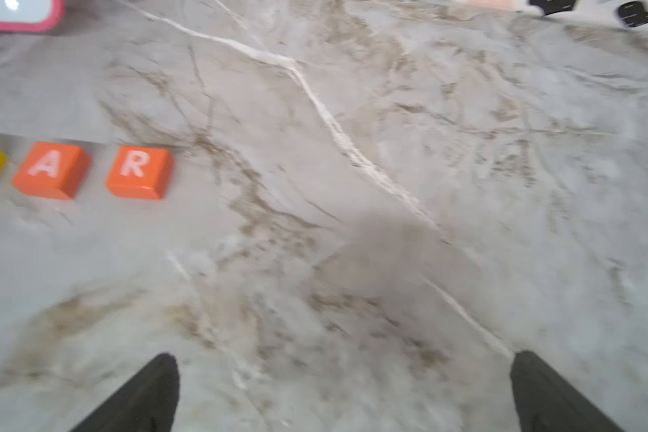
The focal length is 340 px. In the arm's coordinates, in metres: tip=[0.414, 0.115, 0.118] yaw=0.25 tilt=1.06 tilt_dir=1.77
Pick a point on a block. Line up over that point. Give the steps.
Block: at (53, 170)
Going straight down, the gripper lands at: (331, 396)
Gap right in the image ≈ -0.176 m
Gap up in the image ≈ 0.108 m
Image right, in the arm's axes = (cos(yaw), sin(yaw)) = (cos(0.25), sin(0.25)) = (0.969, 0.247)
Image up, in the arm's axes = (-sin(yaw), cos(yaw)) = (-0.247, 0.969)
Move = gap right · image right + gap up · image up = -0.176 · (0.969, 0.247) + 0.108 · (-0.247, 0.969) = (-0.197, 0.061) m
Goal = tip + move = (0.414, 0.115) + (-0.197, 0.061) = (0.217, 0.176) m
Distance to move = √((-0.197)² + 0.061²) = 0.206 m
Lined up before moving (within 0.02 m)? 0.206 ≥ 0.02, so no
